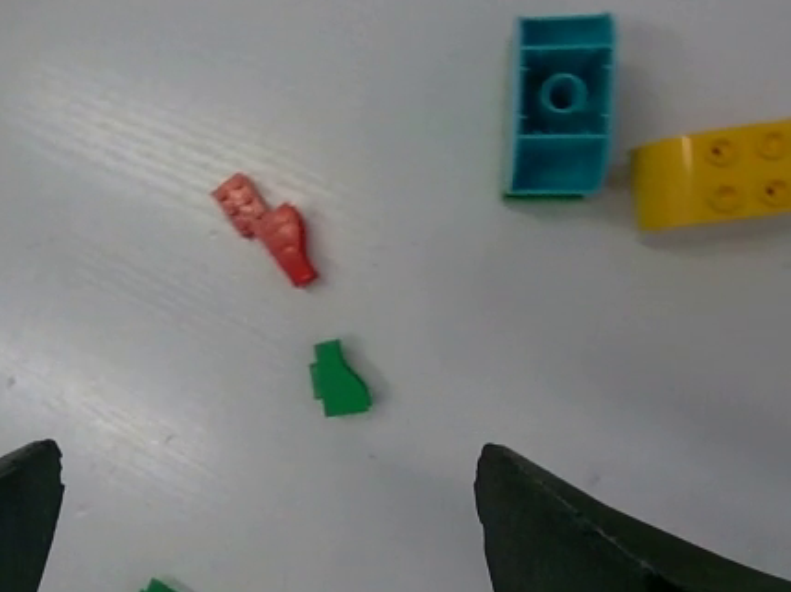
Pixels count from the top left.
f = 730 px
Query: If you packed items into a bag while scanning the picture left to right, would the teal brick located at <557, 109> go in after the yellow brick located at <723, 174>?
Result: no
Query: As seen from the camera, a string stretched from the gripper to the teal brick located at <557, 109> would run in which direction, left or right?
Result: right
